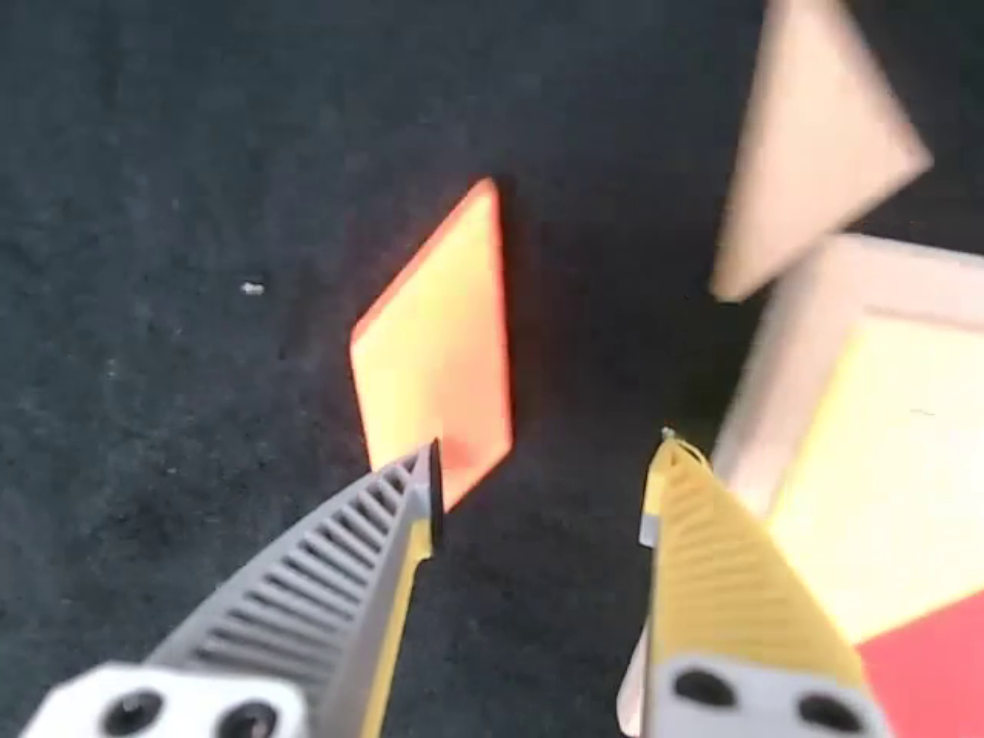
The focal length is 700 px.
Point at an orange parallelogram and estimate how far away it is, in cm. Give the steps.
Position in the image: (437, 362)
Endpoints: (349, 351), (507, 342)
Size in pixels = √((507 − 349)² + (351 − 342)²) = 158 px
Physical size ≈ 2.7 cm
Depth = focal length × physical size / size in pixels = 700 × 2.7 / 158 = 12.0 cm
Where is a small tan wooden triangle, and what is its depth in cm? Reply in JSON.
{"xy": [806, 146], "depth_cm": 10.6}
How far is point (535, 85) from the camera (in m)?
0.099
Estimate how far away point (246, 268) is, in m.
0.110
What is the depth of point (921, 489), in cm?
13.1
